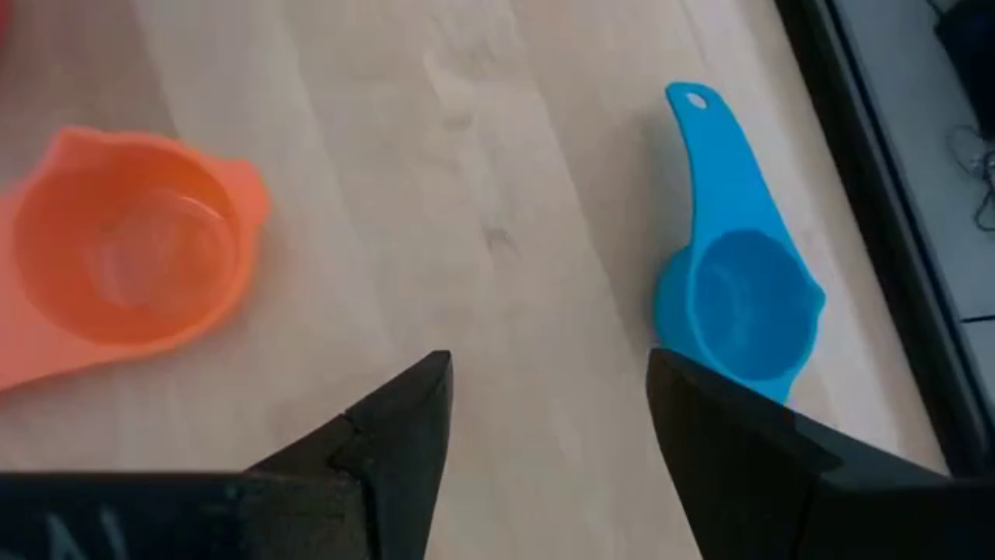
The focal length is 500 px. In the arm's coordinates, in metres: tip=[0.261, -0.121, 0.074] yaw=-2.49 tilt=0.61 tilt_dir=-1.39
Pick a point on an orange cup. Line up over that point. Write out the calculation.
Orange cup: pixel (134, 255)
Going straight down, the gripper lands at: (460, 369)
Error right in the picture ≈ -0.105 m
Error up in the picture ≈ 0.034 m
Picture right, in the arm's axes = (cos(yaw), sin(yaw)) = (cos(-2.49), sin(-2.49)) = (-0.795, -0.606)
Picture up, in the arm's axes = (-sin(yaw), cos(yaw)) = (0.606, -0.795)
Move = error right · picture right + error up · picture up = -0.105 · (-0.795, -0.606) + 0.034 · (0.606, -0.795) = (0.104, 0.037) m
Goal = tip + move = (0.261, -0.121) + (0.104, 0.037) = (0.365, -0.084) m
Length of the move = √(0.104² + 0.037²) = 0.110 m
Lined up to begin with (within 0.02 m)? 0.110 ≥ 0.02, so no
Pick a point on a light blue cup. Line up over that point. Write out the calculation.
Light blue cup: pixel (739, 304)
Going straight down, the gripper lands at: (460, 369)
Error right in the picture ≈ 0.116 m
Error up in the picture ≈ 0.027 m
Picture right, in the arm's axes = (cos(yaw), sin(yaw)) = (cos(-2.49), sin(-2.49)) = (-0.795, -0.606)
Picture up, in the arm's axes = (-sin(yaw), cos(yaw)) = (0.606, -0.795)
Move = error right · picture right + error up · picture up = 0.116 · (-0.795, -0.606) + 0.027 · (0.606, -0.795) = (-0.076, -0.092) m
Goal = tip + move = (0.261, -0.121) + (-0.076, -0.092) = (0.185, -0.213) m
Length of the move = √((-0.076)² + (-0.092)²) = 0.119 m
Lined up to begin with (within 0.02 m)? 0.119 ≥ 0.02, so no
